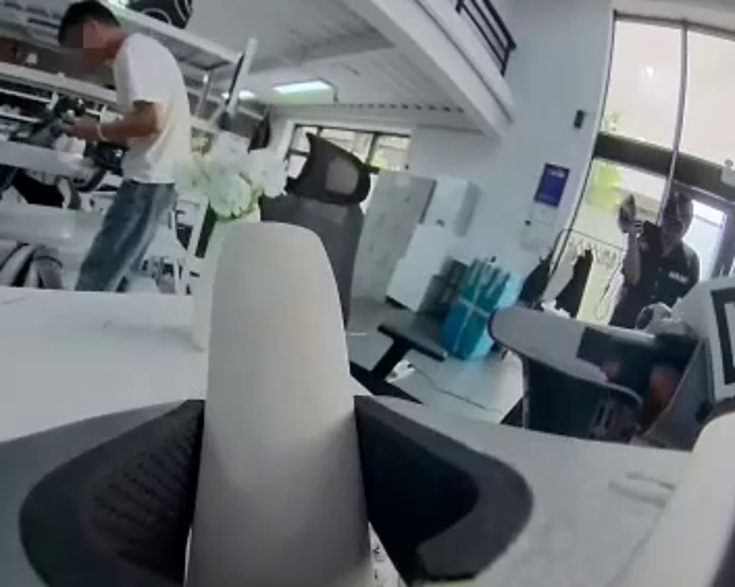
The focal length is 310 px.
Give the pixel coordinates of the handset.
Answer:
[277, 373]

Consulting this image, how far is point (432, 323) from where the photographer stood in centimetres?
375.2

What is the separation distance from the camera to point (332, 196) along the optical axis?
914mm

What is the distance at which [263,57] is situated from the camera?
3323 millimetres

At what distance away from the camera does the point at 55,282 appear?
3.051ft

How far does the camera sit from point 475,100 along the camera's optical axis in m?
2.893

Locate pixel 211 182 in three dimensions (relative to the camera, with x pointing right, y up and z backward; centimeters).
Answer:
(-16.0, 11.5, -28.5)

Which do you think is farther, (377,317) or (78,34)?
(377,317)

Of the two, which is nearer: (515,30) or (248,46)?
(248,46)

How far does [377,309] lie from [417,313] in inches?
20.49

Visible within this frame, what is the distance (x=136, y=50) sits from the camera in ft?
2.107

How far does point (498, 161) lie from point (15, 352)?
4326mm

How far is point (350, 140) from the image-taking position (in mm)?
5107

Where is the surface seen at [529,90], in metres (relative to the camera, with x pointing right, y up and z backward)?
(2.124, 2.341, -3.355)

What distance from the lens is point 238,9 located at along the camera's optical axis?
2.188m

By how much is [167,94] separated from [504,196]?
146.88 inches

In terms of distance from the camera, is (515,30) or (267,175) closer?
(267,175)

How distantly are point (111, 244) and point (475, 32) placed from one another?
3.945m
